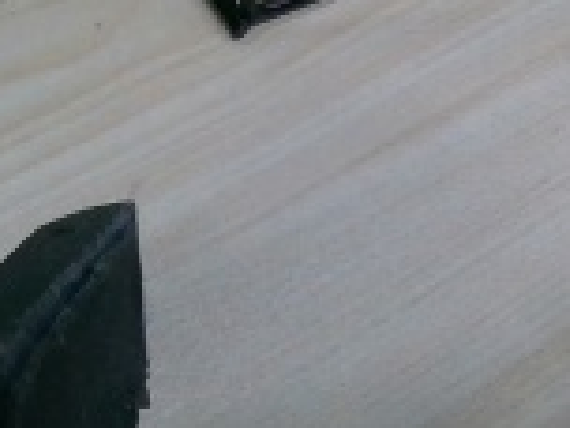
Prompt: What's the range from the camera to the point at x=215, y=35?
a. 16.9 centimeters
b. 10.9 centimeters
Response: a. 16.9 centimeters

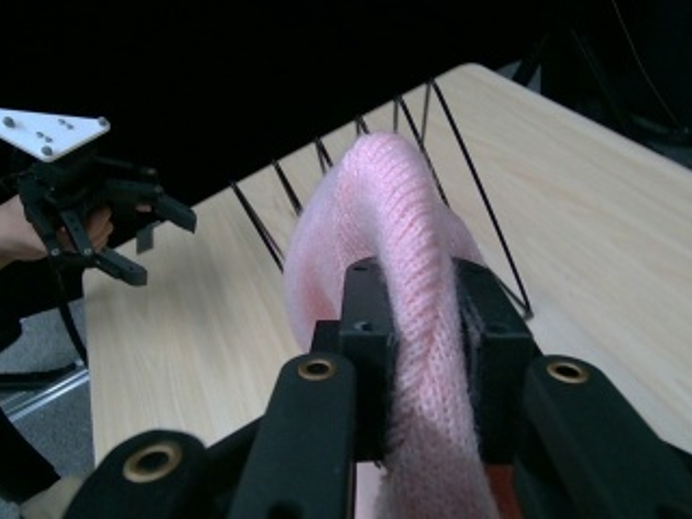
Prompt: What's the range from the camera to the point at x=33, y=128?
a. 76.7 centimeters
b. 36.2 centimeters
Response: b. 36.2 centimeters

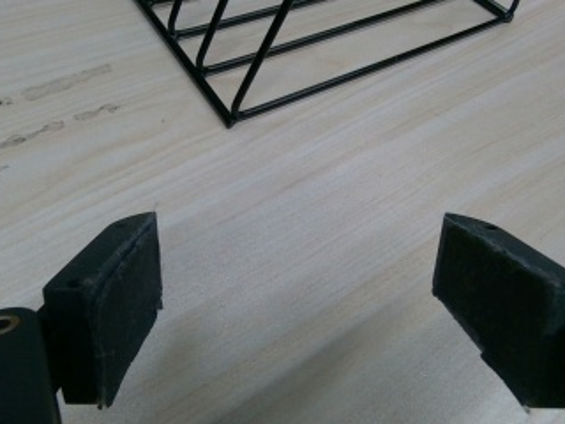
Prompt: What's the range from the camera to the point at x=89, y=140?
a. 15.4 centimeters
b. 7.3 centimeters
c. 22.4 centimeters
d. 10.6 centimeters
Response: a. 15.4 centimeters

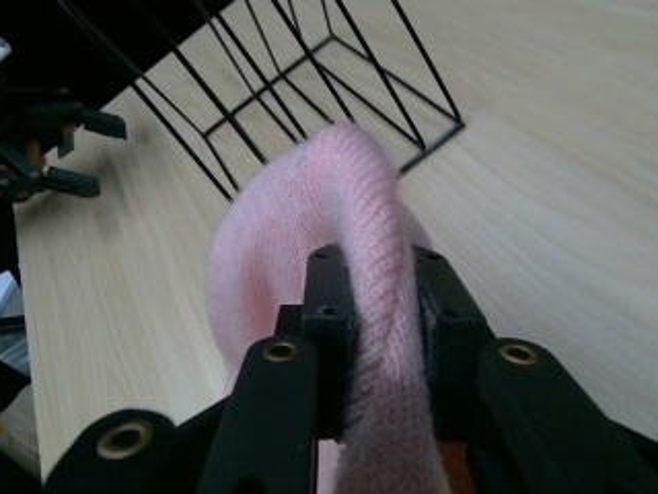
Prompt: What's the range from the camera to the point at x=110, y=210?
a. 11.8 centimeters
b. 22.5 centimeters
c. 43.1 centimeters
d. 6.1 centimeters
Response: c. 43.1 centimeters

